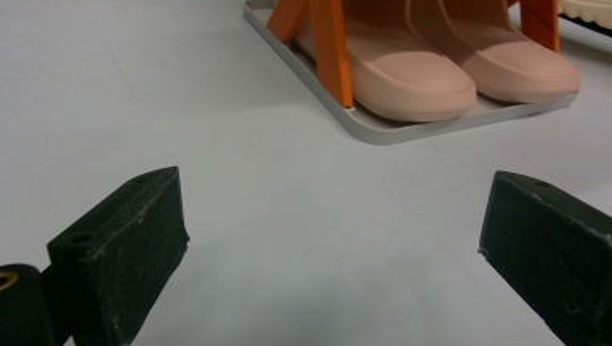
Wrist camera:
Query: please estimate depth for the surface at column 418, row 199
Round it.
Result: 20 centimetres
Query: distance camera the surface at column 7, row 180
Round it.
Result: 17 centimetres
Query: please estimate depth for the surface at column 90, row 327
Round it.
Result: 6 centimetres
